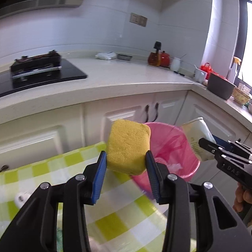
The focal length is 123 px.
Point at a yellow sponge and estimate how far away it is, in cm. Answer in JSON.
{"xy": [128, 147], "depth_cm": 12.9}
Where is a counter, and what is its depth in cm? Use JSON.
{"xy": [126, 72], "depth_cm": 44.7}
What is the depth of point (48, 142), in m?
0.310
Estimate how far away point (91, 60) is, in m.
0.598
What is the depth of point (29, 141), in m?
0.268
